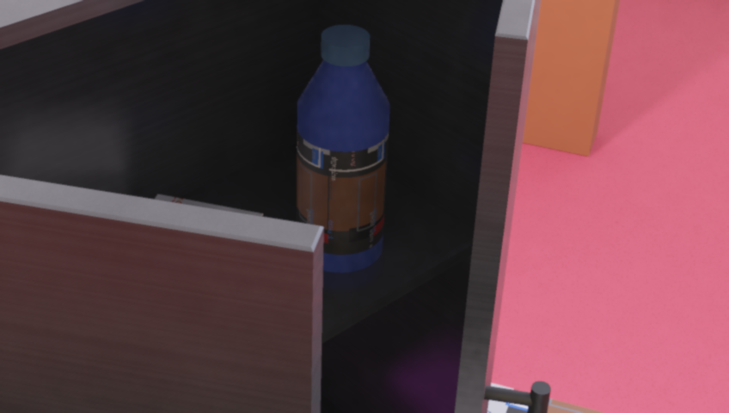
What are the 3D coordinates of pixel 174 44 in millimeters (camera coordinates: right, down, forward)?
(-127, -109, 826)

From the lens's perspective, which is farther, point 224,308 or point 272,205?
point 272,205

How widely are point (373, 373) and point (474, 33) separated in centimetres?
36.1

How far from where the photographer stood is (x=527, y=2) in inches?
21.67

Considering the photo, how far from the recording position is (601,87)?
2512 mm

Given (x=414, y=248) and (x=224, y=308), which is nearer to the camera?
(x=224, y=308)

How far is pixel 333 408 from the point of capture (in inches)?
43.76

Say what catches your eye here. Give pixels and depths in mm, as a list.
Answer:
- bottle [344, 151]: 773 mm

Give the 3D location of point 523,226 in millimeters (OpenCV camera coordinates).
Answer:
(309, 39, 2382)

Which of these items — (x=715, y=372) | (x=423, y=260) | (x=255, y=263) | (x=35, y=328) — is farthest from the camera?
(x=715, y=372)

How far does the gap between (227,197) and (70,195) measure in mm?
479

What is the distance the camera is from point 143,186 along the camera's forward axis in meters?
0.86

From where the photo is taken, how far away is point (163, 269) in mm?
417

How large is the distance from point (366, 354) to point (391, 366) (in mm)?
31

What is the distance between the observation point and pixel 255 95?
90.3 cm

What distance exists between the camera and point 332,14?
2.949 feet

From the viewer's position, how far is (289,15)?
0.89 meters

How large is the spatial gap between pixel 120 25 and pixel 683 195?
1.88 meters
